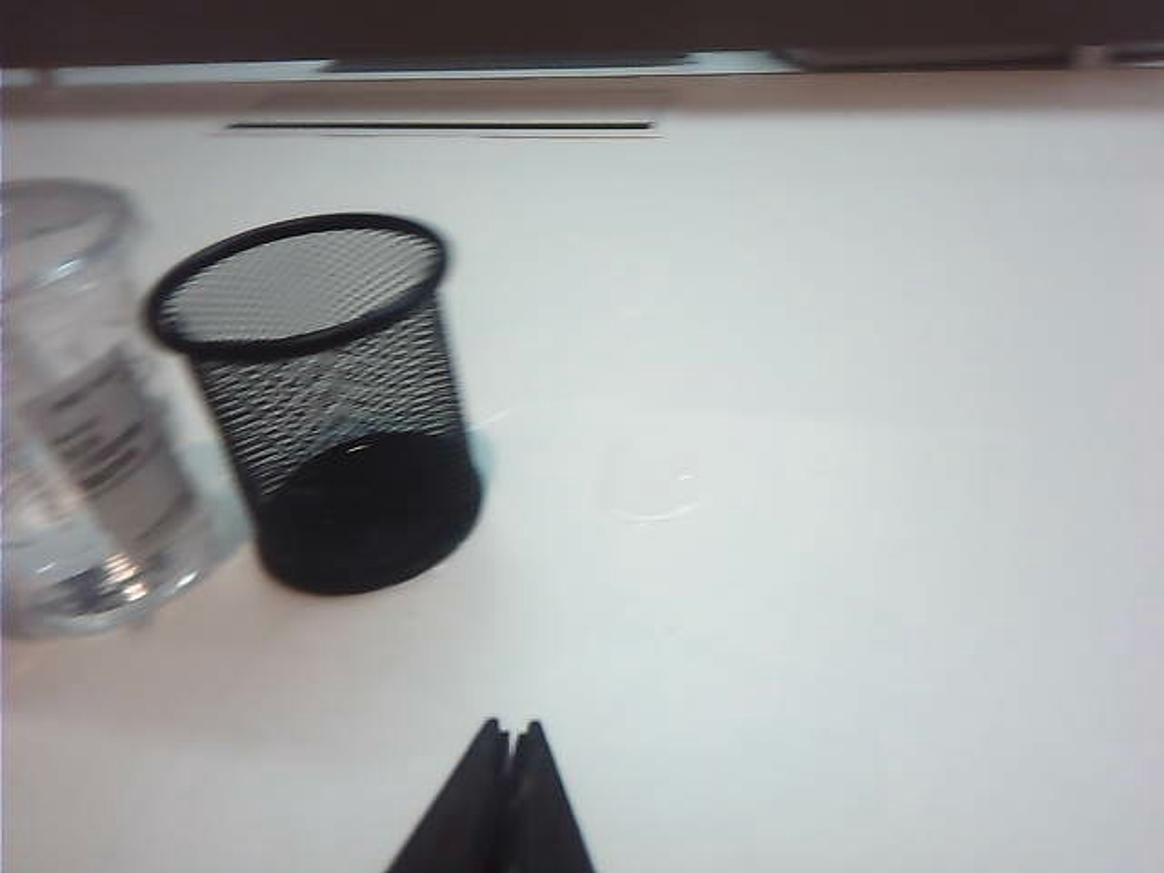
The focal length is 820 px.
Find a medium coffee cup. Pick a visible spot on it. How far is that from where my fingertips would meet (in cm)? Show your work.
Where the fingertips would meet: at (515, 755), depth ~ 9.6 cm
Medium coffee cup: at (71, 437), depth ~ 24.7 cm
Forward = object depth - fingertip depth = 24.7 - 9.6 = 15.1 cm
Right of the fingertips ~ -14.6 cm
Down from the fingertips ~ -3.6 cm
Total distance = sqrt(forward**2 + right**2 + down**2) = sqrt(15.1**2 + (-14.6)**2 + (-3.6)**2) = 21.3 cm
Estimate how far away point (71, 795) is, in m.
0.231
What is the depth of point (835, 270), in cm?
43.7
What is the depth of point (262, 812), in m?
0.223
